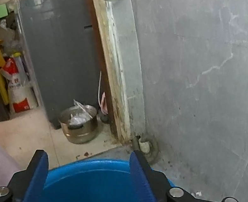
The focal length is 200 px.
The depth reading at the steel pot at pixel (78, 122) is 107.4 centimetres.
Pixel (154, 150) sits 93.5 centimetres from the camera.
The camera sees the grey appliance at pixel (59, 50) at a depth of 108.3 centimetres.
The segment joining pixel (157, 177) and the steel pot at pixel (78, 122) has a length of 102.0 centimetres.
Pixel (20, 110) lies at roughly 154.9 centimetres from the camera.
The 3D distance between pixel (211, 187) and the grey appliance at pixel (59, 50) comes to 104.9 centimetres.
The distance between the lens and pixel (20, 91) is 151.3 centimetres.
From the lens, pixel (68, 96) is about 120.0 centimetres away.
